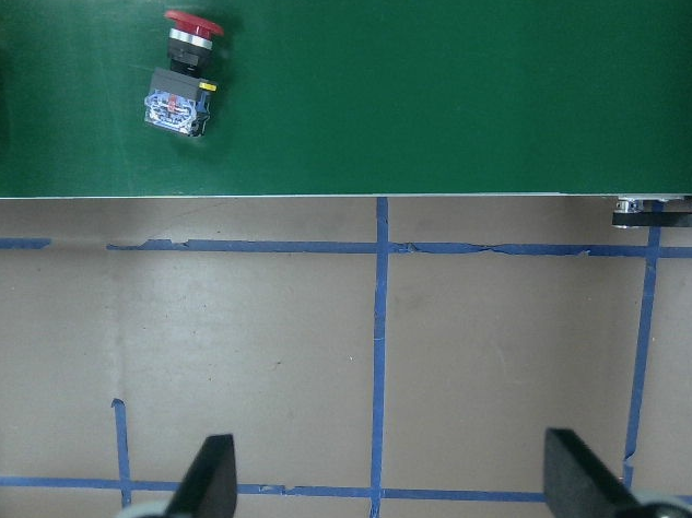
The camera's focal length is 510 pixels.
How far off is the red button from whoever took this picture? (Unit: centimeters) Return JSON.

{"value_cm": 36.0}

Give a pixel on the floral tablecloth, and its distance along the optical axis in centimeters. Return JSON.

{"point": null, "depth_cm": null}

depth from camera for pixel (502, 494)
(Unit: centimeters) Return JSON.

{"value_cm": 48.8}

From where this photo was taken, how far away is pixel (622, 425)? (Unit: centimeters) Return JSON.

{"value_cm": 47.3}

